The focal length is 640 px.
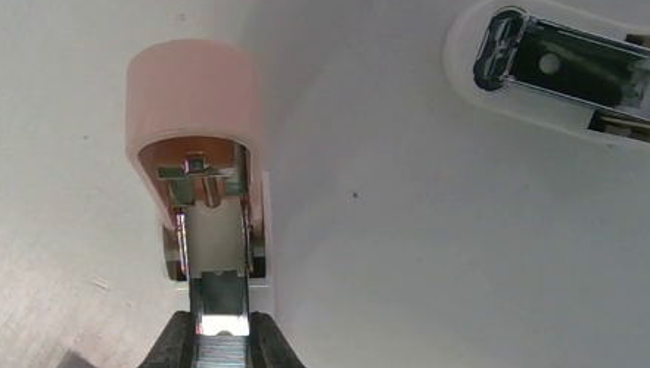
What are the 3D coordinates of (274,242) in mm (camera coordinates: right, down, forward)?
(-14, 16, 170)

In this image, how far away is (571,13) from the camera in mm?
163

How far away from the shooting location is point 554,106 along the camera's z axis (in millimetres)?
164

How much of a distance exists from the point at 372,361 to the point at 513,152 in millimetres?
67

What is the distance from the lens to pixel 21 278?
16.3 centimetres

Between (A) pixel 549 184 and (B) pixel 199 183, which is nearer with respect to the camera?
(B) pixel 199 183

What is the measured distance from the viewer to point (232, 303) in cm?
14.4

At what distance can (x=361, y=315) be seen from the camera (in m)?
0.176

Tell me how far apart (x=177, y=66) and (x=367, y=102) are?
0.080 meters

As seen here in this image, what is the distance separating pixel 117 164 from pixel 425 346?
9.8 centimetres

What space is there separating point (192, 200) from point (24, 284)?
0.217 feet

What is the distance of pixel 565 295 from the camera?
182 mm

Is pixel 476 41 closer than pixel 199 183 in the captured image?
No

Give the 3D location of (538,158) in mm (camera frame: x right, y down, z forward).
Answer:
(54, -6, 175)

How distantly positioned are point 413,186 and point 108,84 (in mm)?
83

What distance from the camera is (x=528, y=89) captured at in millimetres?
161

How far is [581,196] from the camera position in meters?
0.178

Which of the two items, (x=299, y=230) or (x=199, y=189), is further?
(x=299, y=230)

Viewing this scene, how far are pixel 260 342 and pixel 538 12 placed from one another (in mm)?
103

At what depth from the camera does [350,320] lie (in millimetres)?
175

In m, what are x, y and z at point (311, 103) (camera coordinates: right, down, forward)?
(-0.004, -0.020, 0.165)
